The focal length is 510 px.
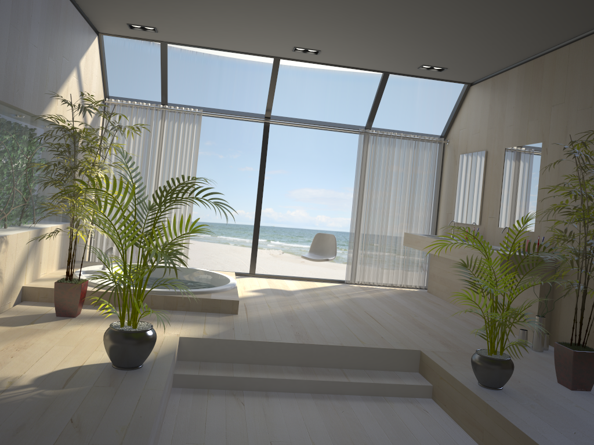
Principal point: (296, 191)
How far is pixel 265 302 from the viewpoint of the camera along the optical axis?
206 inches

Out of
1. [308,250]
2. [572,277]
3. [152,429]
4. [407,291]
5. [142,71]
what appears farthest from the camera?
[308,250]

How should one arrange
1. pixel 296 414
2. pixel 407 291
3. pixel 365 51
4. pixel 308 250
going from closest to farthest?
1. pixel 296 414
2. pixel 365 51
3. pixel 407 291
4. pixel 308 250

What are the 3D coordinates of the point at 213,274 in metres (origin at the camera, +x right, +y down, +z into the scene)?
(-0.94, 0.94, 5.82)

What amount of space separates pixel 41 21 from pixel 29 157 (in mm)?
1123

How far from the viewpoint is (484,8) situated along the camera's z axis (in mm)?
4147

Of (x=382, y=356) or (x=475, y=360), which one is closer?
(x=475, y=360)

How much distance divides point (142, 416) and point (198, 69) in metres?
15.3

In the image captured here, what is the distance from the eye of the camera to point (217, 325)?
4115 millimetres

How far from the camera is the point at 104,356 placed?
124 inches

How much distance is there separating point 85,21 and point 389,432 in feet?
15.8

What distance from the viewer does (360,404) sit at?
3465mm

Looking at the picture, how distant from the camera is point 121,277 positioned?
2.88 meters

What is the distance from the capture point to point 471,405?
3.14 meters

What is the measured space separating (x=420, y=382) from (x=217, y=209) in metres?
13.6

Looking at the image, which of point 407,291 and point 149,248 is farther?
point 407,291

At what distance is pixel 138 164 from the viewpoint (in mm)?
6456

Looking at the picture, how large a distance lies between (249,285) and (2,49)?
11.9 ft

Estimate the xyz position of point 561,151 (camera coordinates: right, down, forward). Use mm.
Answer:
(2391, -363, 4637)

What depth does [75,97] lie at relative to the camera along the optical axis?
527cm

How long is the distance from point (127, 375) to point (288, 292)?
3164 mm

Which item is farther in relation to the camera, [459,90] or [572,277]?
[459,90]

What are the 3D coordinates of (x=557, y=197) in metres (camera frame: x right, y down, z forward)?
(2.35, 0.06, 4.63)
